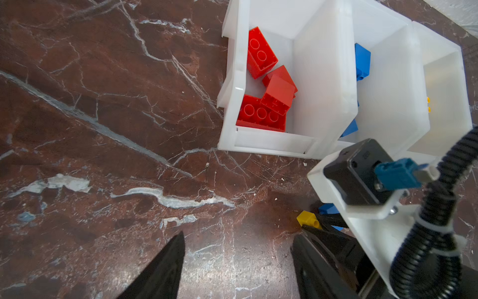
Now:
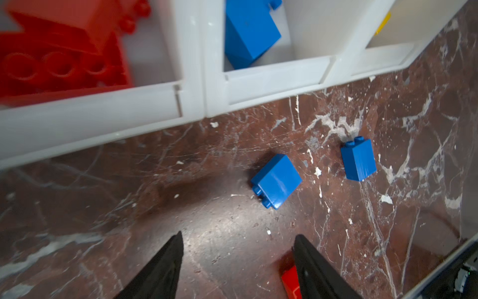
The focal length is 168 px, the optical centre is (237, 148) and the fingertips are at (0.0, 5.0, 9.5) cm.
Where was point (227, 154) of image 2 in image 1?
[307, 185]
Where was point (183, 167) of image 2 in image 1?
[283, 183]
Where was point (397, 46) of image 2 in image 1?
[426, 155]
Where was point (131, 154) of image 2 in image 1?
[261, 164]
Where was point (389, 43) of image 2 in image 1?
[421, 153]
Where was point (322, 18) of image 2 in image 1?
[383, 127]
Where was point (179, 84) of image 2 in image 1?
[315, 139]
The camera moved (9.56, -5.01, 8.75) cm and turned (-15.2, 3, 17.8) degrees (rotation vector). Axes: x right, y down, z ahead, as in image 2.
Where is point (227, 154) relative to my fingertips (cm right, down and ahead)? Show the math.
Match in image 1: (307, 185)
Lens distortion: small
Without the rotation = (307, 185) rotated by (15.2, -3, -17.8) degrees = (297, 119)
Disparity in x = 297 - 227 = 70 px
Pixels from centre = 297 - 237 = 60 px
Depth = (focal length · move right - pixels from centre · move ahead) / disparity = (168 · 9.56 - 60 · 8.75) / 70 = (1606.08 - 525) / 70 = 1081.08 / 70 = 15.4 cm
Right of the camera = (x - centre x) · depth / focal length = (227 - 237) · 15.4 / 168 = -0.9 cm
Down from the camera = (y - centre y) · depth / focal length = (154 - 148) · 15.4 / 168 = 0.6 cm
Offset = (right, down, depth) - fingertips = (-0.9, 0.6, 15.4) - (0.0, 5.0, 9.5) = (-0.9, -4.4, 5.9) cm
Between the fingers? no
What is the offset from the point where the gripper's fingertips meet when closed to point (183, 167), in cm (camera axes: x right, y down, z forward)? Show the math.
Match in image 1: (283, 183)
Lens distortion: small
Without the rotation = (283, 183) rotated by (15.2, -3, -17.8) degrees = (275, 124)
Disparity in x = 275 - 183 = 92 px
Pixels from centre = 275 - 237 = 38 px
Depth = (focal length · move right - pixels from centre · move ahead) / disparity = (168 · 9.56 - 38 · 8.75) / 92 = (1606.08 - 332.5) / 92 = 1273.58 / 92 = 13.8 cm
Right of the camera = (x - centre x) · depth / focal length = (183 - 237) · 13.8 / 168 = -4.4 cm
Down from the camera = (y - centre y) · depth / focal length = (167 - 148) · 13.8 / 168 = 1.6 cm
Offset = (right, down, depth) - fingertips = (-4.4, 1.6, 13.8) - (0.0, 5.0, 9.5) = (-4.4, -3.4, 4.3) cm
Between the fingers? no
